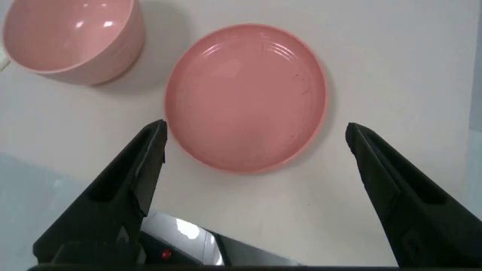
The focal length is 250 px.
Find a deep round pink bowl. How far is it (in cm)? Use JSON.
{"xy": [74, 38], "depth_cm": 31.9}
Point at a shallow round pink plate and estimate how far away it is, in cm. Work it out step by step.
Pixel: (246, 95)
Opposite edges: (187, 152), (305, 45)
Size in the image = sqrt((305 - 187)^2 + (152 - 45)^2) = 159 px
True size: about 18.0 cm
Depth = focal length * true size / size in the image = 250 * 18.0 / 159 = 28.3 cm
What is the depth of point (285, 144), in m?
0.26
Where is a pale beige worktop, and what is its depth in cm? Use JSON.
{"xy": [392, 61], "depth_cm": 29.3}
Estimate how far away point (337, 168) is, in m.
0.25
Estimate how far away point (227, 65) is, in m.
0.31
